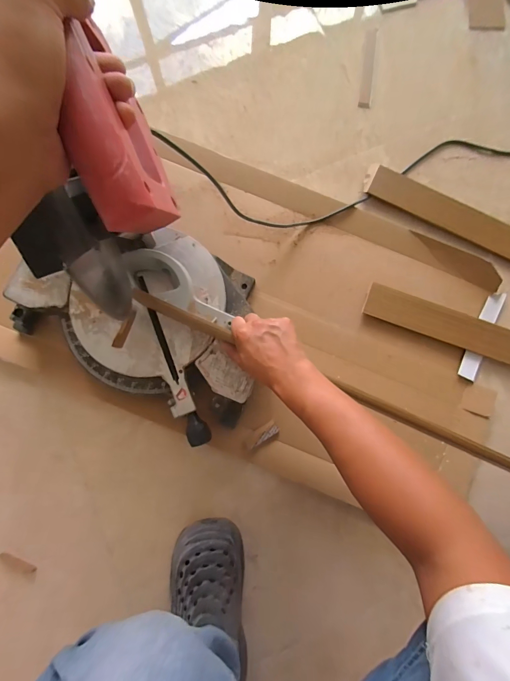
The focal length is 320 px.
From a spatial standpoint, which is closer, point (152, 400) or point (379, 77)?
point (152, 400)

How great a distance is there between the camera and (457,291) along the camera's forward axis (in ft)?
2.095

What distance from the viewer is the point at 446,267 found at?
2.100 feet

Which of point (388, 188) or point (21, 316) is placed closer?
point (21, 316)

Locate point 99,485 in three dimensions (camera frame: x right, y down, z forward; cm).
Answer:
(-27.7, 25.9, 57.9)

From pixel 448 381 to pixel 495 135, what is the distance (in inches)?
20.76

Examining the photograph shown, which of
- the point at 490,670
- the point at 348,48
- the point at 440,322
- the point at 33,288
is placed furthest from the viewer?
the point at 348,48

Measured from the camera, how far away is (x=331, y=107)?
26.97 inches

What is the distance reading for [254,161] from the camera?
2.163 ft

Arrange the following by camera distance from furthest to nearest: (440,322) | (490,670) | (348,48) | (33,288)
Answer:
(348,48) → (440,322) → (33,288) → (490,670)

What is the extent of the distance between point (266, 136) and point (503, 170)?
0.485 metres

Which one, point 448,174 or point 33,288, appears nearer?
point 33,288

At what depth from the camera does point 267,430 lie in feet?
1.939

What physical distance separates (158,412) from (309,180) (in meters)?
0.546

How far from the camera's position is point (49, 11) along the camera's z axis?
0.530 feet

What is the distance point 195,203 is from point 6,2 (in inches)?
20.24

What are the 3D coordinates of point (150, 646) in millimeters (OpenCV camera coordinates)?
(-71, 207, 220)

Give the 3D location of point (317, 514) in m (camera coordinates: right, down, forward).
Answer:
(0.114, 0.316, 0.591)

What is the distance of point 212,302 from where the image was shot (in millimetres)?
547

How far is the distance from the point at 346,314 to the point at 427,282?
17.9 cm

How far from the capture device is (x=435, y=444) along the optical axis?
0.603m

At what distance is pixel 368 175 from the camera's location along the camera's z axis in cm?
64.8

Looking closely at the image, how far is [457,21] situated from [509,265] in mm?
539
